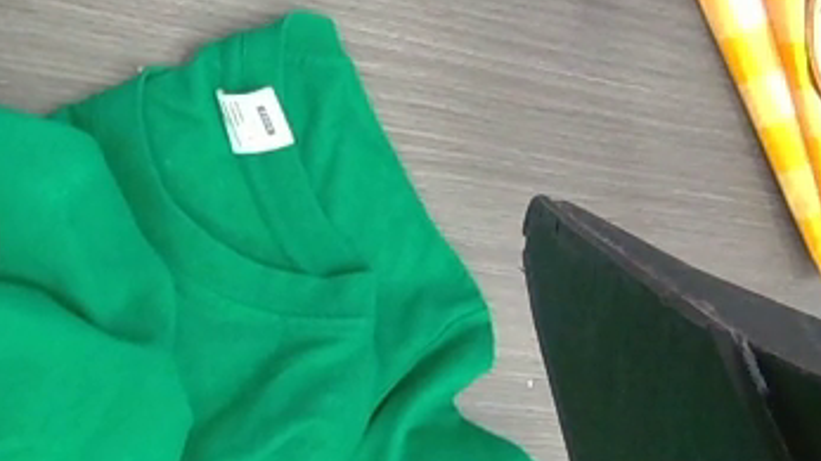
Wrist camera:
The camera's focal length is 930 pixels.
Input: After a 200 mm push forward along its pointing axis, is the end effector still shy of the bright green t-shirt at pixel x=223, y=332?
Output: no
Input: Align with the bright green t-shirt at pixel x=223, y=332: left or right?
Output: left
